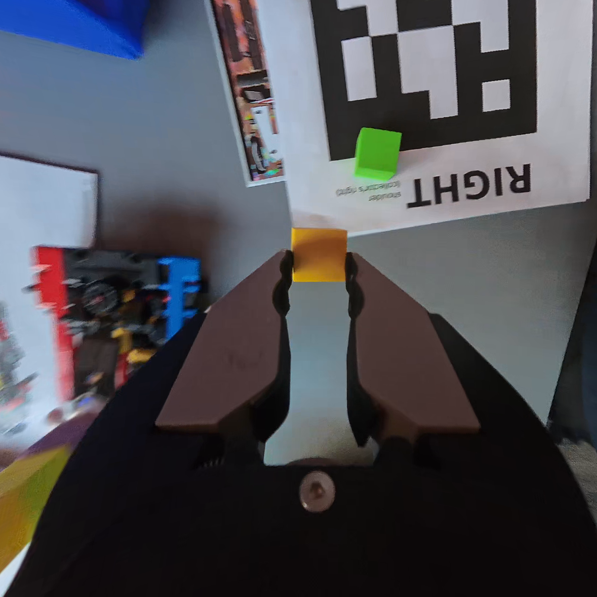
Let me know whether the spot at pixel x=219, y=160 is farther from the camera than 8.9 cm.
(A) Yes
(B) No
A

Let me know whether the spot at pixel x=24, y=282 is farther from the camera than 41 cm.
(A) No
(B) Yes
A

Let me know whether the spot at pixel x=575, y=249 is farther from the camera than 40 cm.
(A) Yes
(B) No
B

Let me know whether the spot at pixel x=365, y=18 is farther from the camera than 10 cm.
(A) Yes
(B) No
A

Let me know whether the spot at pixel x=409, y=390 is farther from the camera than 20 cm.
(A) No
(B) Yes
A

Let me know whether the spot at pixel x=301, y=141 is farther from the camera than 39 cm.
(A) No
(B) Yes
A

